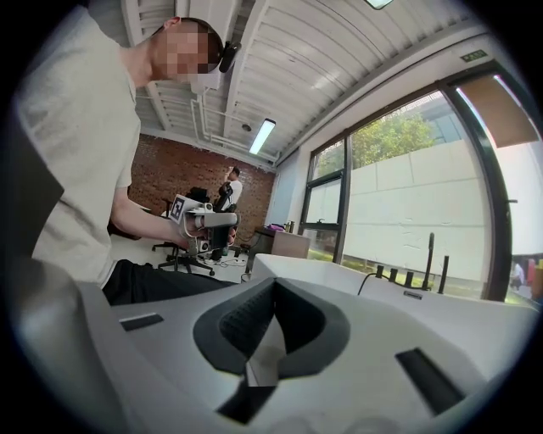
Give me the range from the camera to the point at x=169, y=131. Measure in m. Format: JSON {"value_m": 2.64}
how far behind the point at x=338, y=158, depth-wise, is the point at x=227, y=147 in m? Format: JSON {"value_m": 1.30}
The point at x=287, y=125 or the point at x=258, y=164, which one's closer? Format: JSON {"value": "point at x=287, y=125"}
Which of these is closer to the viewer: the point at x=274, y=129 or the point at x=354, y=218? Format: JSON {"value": "point at x=354, y=218"}
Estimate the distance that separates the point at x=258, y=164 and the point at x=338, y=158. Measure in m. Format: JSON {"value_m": 2.33}
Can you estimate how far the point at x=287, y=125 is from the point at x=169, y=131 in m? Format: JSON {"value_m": 3.31}
